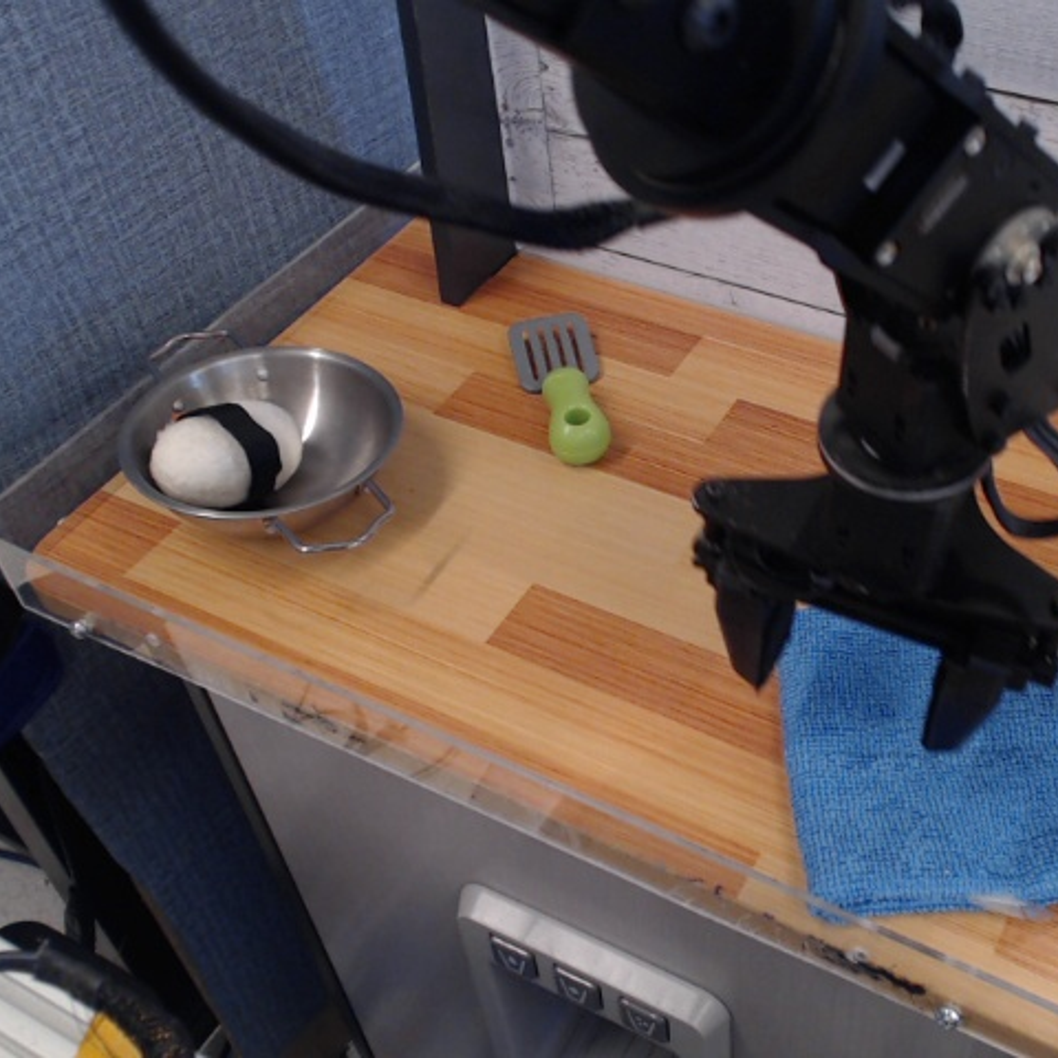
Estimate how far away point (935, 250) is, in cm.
23.0
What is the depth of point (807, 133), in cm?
18.1
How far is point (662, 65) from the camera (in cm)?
17.0
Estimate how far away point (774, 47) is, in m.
0.176
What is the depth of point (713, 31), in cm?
17.2
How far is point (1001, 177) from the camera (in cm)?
22.7
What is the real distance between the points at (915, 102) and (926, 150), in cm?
1.0
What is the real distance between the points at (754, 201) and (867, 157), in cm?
2.1
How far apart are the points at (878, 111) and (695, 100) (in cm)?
4.2
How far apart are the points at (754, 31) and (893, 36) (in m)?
0.033
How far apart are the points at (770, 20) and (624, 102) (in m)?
0.025
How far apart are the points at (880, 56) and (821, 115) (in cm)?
2.7
